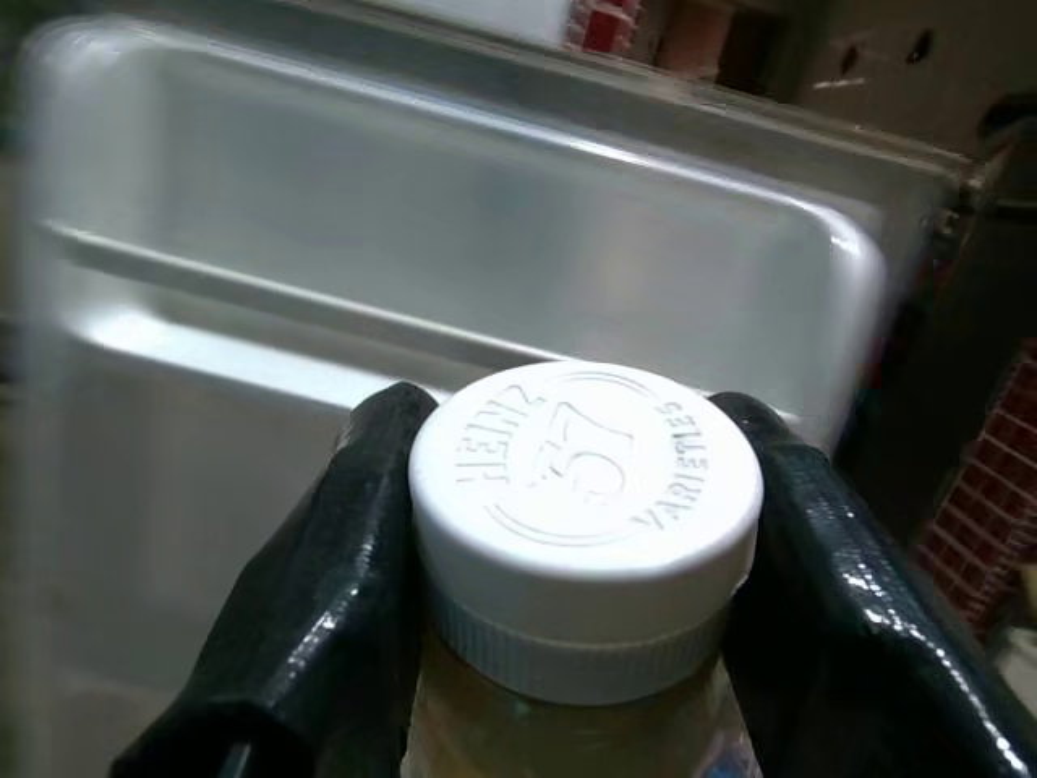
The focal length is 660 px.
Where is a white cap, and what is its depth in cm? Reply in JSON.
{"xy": [588, 495], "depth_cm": 6.4}
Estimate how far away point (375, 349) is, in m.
0.285
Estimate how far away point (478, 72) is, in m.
0.288
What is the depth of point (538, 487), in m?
0.065
